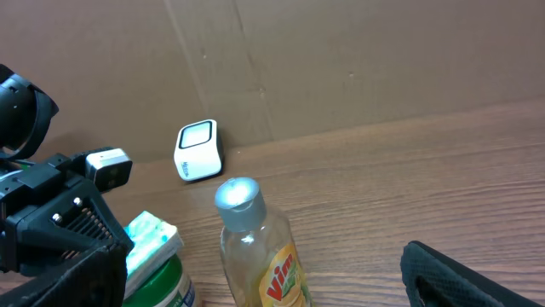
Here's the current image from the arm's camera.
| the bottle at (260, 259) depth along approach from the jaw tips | 2.6 inches |
